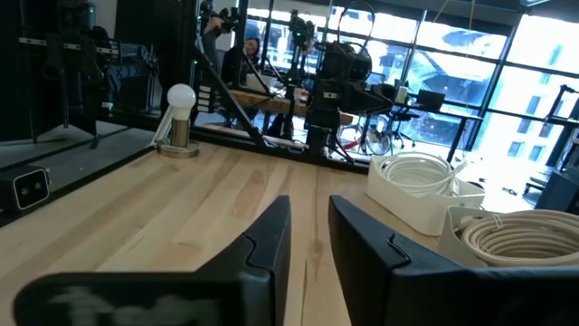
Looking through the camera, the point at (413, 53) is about 3498mm away.
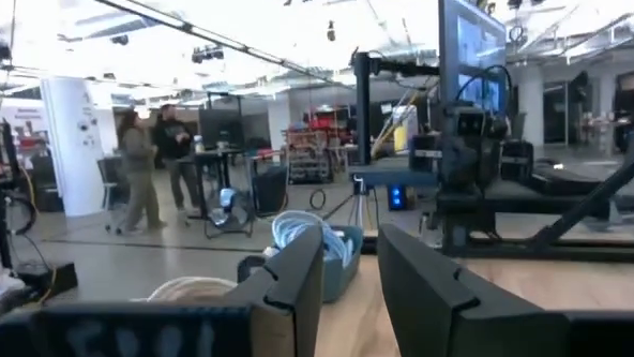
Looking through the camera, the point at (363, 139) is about 1236mm away.
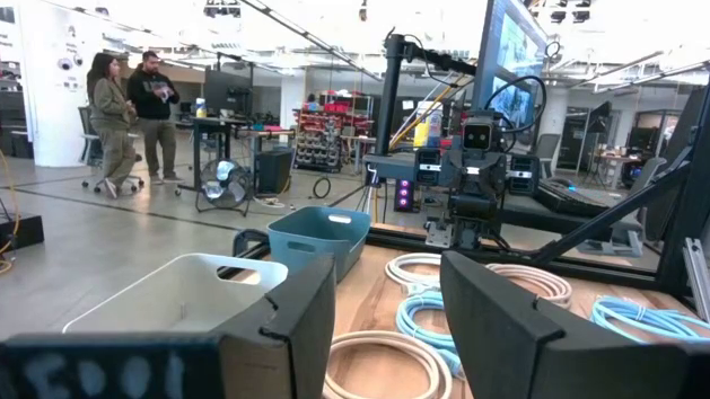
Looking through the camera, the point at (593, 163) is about 4903mm away.
